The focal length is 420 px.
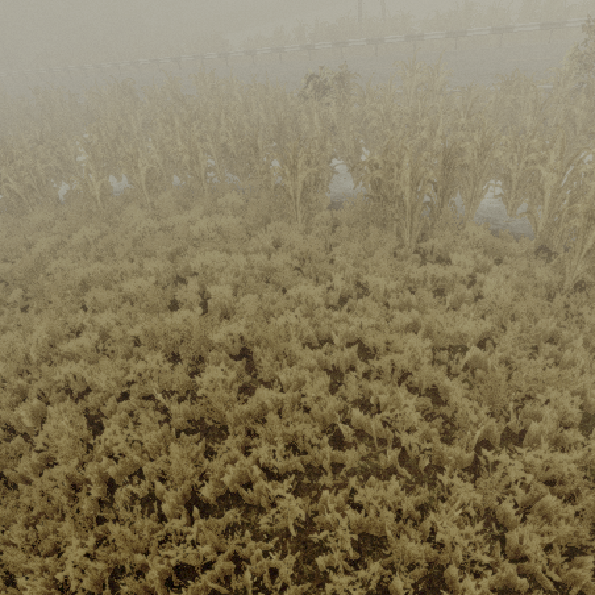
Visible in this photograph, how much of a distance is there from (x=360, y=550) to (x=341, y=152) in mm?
10545

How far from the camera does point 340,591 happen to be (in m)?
3.62

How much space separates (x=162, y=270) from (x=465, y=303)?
18.3ft

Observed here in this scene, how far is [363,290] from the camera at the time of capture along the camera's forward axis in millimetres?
7871

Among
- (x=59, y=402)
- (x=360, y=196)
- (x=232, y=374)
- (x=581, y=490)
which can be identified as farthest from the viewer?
(x=360, y=196)

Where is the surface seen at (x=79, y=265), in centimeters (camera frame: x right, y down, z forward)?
(-487, -70, 912)

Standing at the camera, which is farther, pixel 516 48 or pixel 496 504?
pixel 516 48

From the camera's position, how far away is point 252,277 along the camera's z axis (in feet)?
25.4

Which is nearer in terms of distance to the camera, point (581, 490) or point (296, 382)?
point (581, 490)

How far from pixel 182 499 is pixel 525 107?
13.4 meters

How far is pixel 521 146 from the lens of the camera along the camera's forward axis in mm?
8458

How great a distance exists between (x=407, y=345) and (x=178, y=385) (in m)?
3.30

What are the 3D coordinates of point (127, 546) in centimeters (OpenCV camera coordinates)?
(-181, 264, 417)

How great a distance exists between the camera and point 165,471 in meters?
4.88

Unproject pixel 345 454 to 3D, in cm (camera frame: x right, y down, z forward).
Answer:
(55, 186, 490)

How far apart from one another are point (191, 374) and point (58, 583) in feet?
10.6

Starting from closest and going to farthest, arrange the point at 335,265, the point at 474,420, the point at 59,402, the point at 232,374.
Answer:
the point at 474,420 → the point at 232,374 → the point at 59,402 → the point at 335,265

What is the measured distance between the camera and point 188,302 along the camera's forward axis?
24.6ft

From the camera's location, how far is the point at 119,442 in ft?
18.1

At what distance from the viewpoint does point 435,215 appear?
8607 mm

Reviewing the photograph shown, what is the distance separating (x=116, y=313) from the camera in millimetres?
7882

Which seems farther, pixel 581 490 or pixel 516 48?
pixel 516 48
